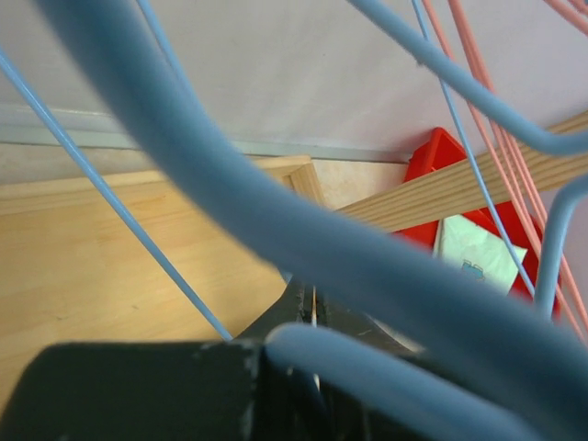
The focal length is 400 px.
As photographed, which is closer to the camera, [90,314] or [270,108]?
[90,314]

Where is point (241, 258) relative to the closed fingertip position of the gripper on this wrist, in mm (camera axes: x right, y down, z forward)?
(-79, 32, 394)

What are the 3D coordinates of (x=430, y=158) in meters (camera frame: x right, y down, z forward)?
(0.251, -0.114, 0.714)

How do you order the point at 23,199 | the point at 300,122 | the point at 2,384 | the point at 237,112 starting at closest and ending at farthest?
1. the point at 2,384
2. the point at 23,199
3. the point at 237,112
4. the point at 300,122

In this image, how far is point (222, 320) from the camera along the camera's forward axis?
19.92 inches

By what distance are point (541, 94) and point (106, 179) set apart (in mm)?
711

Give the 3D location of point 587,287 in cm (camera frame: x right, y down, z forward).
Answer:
(64.0, 14.5, 82.2)

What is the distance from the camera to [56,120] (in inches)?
18.66

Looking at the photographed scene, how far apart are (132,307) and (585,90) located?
832 mm

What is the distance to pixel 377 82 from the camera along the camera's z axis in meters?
0.551

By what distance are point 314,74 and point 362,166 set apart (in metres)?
0.252

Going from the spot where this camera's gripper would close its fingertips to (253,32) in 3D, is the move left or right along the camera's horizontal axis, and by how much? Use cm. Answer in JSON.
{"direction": "left", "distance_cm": 5.0}

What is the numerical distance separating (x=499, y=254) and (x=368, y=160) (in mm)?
342

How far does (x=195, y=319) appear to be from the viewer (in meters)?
0.490

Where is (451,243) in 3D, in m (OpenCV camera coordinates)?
(0.307, 0.044, 0.754)

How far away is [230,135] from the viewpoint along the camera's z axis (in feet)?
1.971

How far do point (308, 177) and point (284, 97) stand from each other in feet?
0.387

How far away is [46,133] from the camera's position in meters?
0.474

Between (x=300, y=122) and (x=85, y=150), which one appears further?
(x=300, y=122)

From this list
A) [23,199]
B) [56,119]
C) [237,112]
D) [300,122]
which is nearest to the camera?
[23,199]

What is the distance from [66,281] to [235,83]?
0.966 ft

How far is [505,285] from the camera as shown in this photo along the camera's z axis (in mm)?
783

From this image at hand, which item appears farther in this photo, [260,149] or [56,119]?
[260,149]

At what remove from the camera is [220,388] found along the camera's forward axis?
32 mm

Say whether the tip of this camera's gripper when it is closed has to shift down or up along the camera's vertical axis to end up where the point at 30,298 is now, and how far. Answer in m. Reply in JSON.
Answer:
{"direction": "down", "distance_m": 0.059}

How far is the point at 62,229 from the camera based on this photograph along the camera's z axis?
17.53 inches

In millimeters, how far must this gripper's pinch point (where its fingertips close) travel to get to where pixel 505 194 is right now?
235
